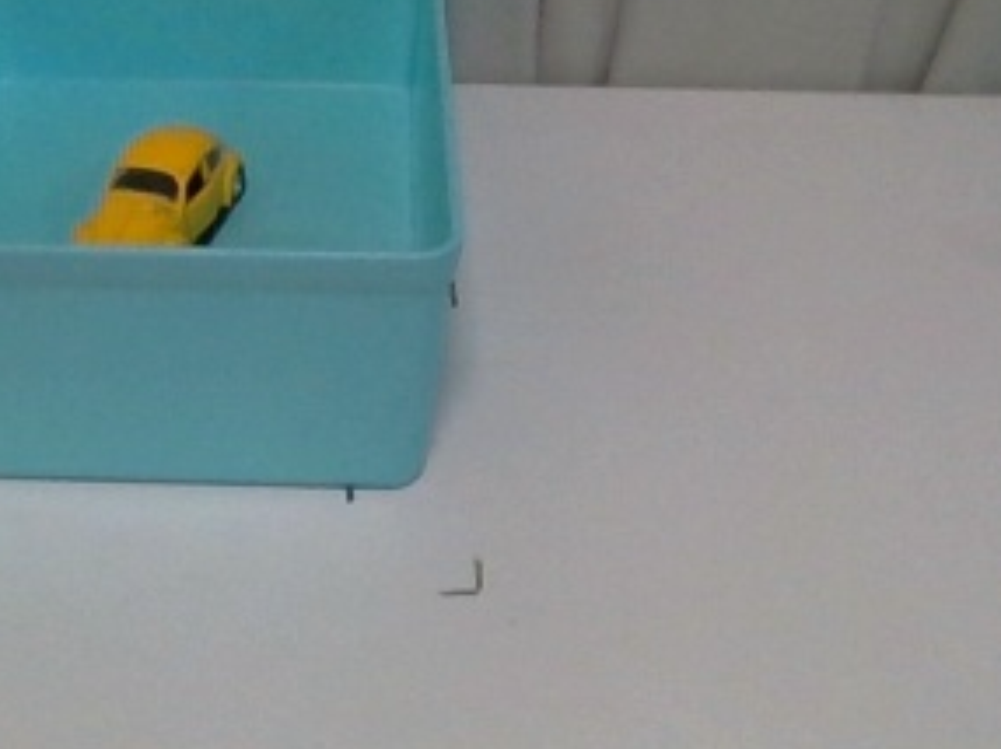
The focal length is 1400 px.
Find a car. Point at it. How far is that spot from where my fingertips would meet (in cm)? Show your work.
Where the fingertips would meet: pixel (446, 483), depth ≈ 10.2 cm
Car: pixel (173, 187), depth ≈ 55.9 cm
Forward = object depth - fingertip depth = 55.9 - 10.2 = 45.7 cm
Right of the fingertips ≈ -6.9 cm
Down from the fingertips ≈ -2.2 cm
Total distance = √(forward² + right² + down²) = √(45.7² + (-6.9)² + (-2.2)²) = 46.3 cm
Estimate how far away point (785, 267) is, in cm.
58.4
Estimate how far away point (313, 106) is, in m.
0.670
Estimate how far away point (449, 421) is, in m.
0.500
